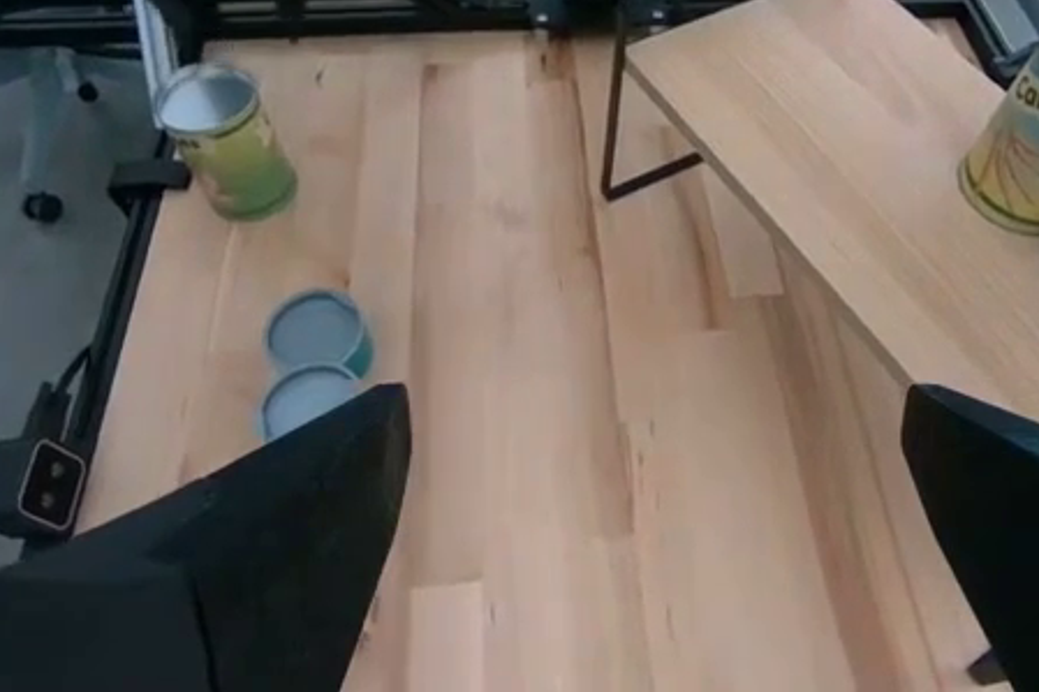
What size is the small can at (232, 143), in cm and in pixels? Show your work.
Real size ≈ 11.6 cm
Endpoints: (186, 67), (274, 212)
Size in pixels = √((274 - 186)² + (212 - 67)²) = 170 px
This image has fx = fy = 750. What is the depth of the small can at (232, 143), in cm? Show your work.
Distance from the camera = focal length · real size / size in pixels = 750 · 11.6 / 170 = 51.2 cm
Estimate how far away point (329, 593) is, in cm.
7.9
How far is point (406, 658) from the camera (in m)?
0.411
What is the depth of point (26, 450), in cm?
41.2
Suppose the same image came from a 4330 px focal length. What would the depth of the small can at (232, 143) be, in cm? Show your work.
Distance from the camera = focal length · real size / size in pixels = 4330 · 11.6 / 170 = 295.5 cm
